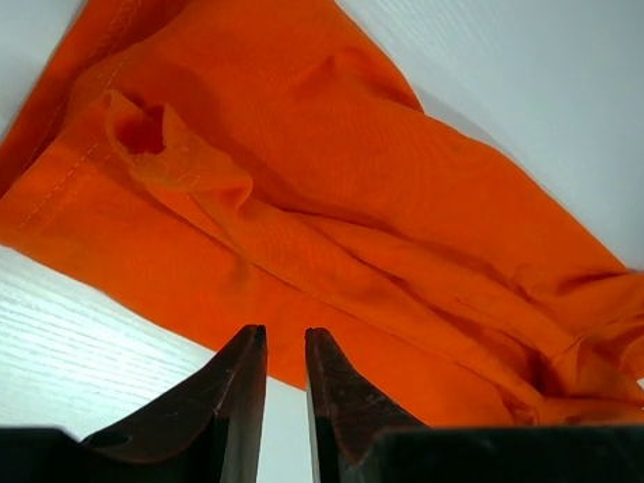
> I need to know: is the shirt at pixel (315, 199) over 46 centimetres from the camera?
nope
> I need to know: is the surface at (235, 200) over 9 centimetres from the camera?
yep
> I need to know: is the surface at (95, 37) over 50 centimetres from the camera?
nope
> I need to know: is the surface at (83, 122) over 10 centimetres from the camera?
yep
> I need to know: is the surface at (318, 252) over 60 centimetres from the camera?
nope
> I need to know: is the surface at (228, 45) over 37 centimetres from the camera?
nope
